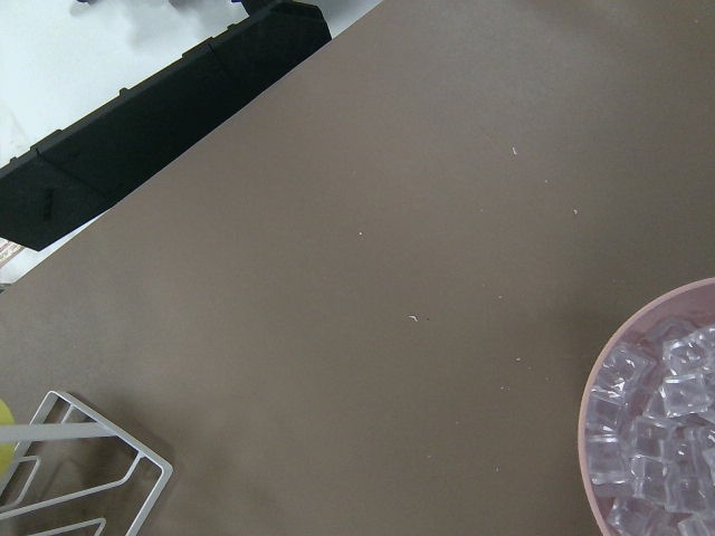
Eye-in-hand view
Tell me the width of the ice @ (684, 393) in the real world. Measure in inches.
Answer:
Approx. 1.0 inches.
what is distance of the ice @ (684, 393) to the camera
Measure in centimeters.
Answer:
Approx. 31.8 centimeters.
